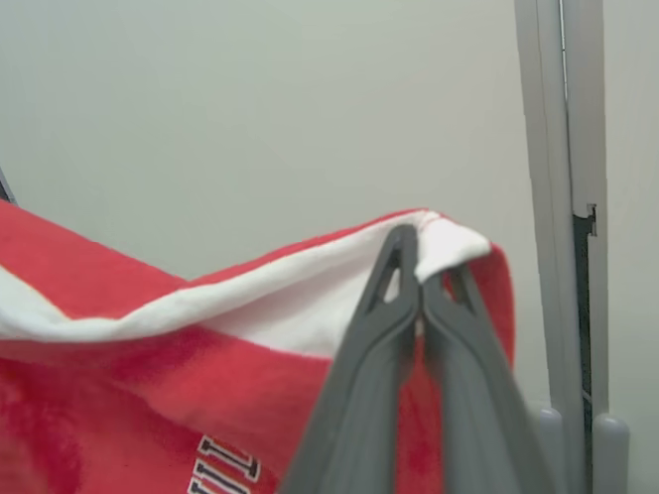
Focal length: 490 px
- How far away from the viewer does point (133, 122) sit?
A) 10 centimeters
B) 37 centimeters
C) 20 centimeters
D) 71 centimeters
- D) 71 centimeters
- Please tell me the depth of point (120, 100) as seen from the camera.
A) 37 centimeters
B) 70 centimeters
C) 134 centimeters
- B) 70 centimeters
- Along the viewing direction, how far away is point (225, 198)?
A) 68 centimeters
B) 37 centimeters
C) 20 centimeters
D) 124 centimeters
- A) 68 centimeters
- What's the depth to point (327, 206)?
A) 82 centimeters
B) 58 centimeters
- B) 58 centimeters
